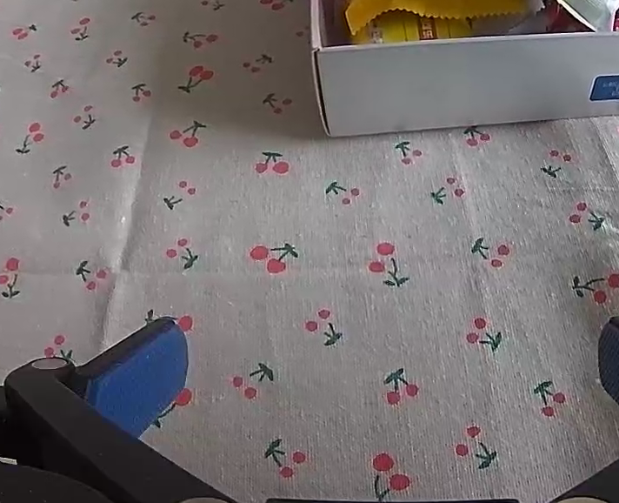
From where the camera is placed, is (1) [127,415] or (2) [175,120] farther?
(2) [175,120]

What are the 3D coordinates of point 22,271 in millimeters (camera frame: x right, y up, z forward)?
(-117, -11, 247)

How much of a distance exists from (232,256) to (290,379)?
5.4cm

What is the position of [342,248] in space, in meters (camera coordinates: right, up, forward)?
(0.012, 0.001, 0.237)

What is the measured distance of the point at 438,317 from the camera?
8.55 inches

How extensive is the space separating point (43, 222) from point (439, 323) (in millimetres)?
166

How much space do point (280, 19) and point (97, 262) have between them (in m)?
0.156

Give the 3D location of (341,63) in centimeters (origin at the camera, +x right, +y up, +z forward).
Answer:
(1.1, 6.8, 22.8)

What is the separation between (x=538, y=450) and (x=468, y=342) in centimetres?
4.4

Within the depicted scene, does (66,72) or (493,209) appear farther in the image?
(66,72)

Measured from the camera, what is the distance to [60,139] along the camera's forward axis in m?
0.284

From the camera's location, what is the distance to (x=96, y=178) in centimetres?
26.8

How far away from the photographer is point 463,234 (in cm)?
23.4

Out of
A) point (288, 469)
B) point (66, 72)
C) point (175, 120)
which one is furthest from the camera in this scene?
point (66, 72)

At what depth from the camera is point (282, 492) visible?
0.190 metres

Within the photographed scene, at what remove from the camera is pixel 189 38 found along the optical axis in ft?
1.025

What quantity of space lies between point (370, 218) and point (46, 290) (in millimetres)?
130

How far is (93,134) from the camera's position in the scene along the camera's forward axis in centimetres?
28.3

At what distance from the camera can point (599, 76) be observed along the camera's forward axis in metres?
0.228

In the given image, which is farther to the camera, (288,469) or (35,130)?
(35,130)

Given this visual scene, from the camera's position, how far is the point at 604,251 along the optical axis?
0.215 m

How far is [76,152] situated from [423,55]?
0.160 m

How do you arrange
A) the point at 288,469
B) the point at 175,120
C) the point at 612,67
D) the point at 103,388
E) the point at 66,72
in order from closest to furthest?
the point at 103,388
the point at 288,469
the point at 612,67
the point at 175,120
the point at 66,72
